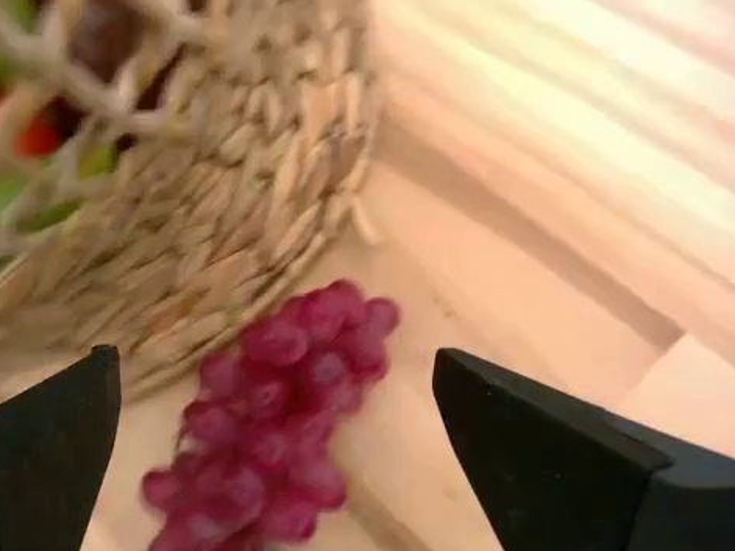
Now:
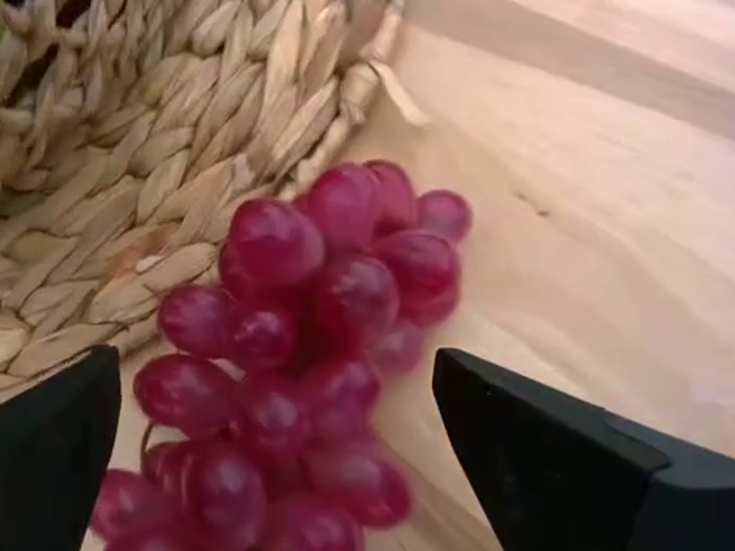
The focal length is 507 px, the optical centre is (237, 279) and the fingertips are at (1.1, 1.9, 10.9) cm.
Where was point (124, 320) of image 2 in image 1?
[161, 364]
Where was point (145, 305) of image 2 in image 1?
[177, 355]
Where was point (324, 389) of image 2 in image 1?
[300, 429]
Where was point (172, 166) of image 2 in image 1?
[200, 251]
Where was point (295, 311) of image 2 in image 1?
[287, 382]
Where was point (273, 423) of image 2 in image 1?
[271, 449]
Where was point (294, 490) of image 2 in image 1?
[281, 489]
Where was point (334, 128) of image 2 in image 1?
[317, 238]
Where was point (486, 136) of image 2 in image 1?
[417, 255]
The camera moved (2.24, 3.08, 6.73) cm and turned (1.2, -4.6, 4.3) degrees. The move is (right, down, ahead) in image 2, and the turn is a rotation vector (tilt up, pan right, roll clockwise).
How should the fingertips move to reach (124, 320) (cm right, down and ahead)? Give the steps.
Match in image 1: (161, 364)
Lens distortion: small
Corrected for the turn = (161, 364) rotated by (-1.2, 4.6, -4.3) degrees = (209, 378)
Shift in x = 209 − 124 = 85 px
Pixels from centre = 209 − 237 = -28 px
Depth = (focal length × move right − pixels from centre × move ahead) / shift = (507 × 2.24 − (-28) × 6.73) / 85 = (1135.68 − (-188.44)) / 85 = 1324.12 / 85 = 15.6 cm
Right of the camera = (x − centre x) × depth / focal length = (124 − 237) × 15.6 / 507 = -3.5 cm
Down from the camera = (y − centre y) × depth / focal length = (320 − 279) × 15.6 / 507 = 1.3 cm
Offset = (right, down, depth) − fingertips = (-3.5, 1.3, 15.6) − (1.1, 1.9, 10.9) = (-4.6, -0.6, 4.7) cm
Would closing now pinch that exact spot? no
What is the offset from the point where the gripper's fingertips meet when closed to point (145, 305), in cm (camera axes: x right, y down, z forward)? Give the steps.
Match in image 1: (177, 355)
Lens distortion: small
Corrected for the turn = (177, 355) rotated by (-1.2, 4.6, -4.3) degrees = (224, 368)
Shift in x = 224 − 145 = 79 px
Pixels from centre = 224 − 237 = -13 px
Depth = (focal length × move right − pixels from centre × move ahead) / shift = (507 × 2.24 − (-13) × 6.73) / 79 = (1135.68 − (-87.49)) / 79 = 1223.17 / 79 = 15.5 cm
Right of the camera = (x − centre x) × depth / focal length = (145 − 237) × 15.5 / 507 = -2.8 cm
Down from the camera = (y − centre y) × depth / focal length = (305 − 279) × 15.5 / 507 = 0.8 cm
Offset = (right, down, depth) − fingertips = (-2.8, 0.8, 15.5) − (1.1, 1.9, 10.9) = (-3.9, -1.1, 4.6) cm
Would closing now pinch that exact spot? no
